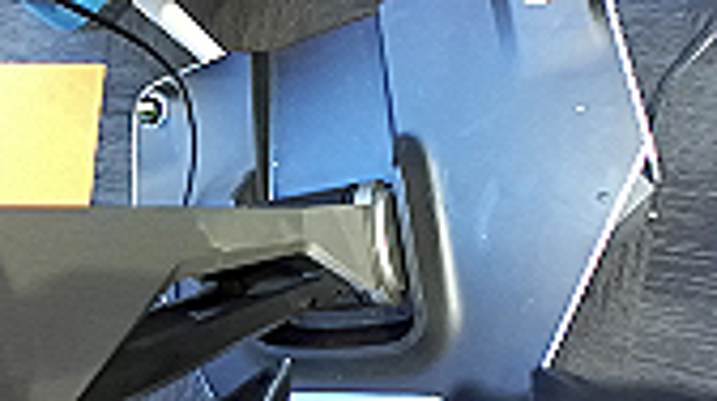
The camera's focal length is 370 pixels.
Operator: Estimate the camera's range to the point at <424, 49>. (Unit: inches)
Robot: 17.1 inches.
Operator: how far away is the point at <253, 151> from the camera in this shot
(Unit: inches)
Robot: 19.9 inches.
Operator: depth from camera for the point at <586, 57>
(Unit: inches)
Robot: 14.5 inches.
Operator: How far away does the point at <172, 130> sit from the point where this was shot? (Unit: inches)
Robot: 22.1 inches.
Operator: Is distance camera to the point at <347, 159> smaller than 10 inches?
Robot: No.
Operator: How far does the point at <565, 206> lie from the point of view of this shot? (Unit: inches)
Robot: 14.2 inches.
